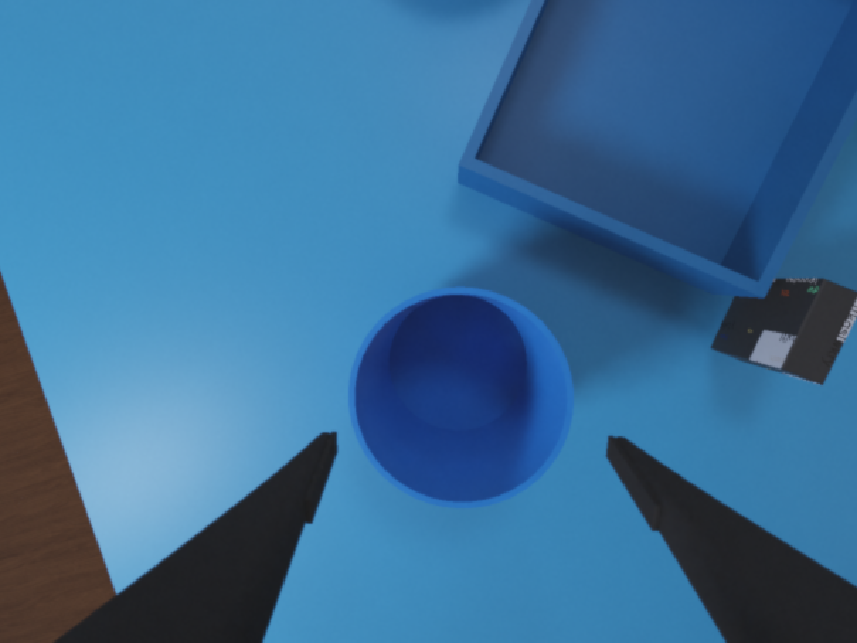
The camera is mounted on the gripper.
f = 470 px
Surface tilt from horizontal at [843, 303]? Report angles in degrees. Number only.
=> 0
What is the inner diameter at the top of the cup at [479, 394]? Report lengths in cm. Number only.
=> 8.7
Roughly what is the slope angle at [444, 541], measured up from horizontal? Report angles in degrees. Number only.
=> 0
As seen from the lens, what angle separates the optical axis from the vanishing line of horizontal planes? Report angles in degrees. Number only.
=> 83
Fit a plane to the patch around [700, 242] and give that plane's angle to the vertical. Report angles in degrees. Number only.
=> 90
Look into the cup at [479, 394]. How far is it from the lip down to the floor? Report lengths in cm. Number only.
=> 7.9
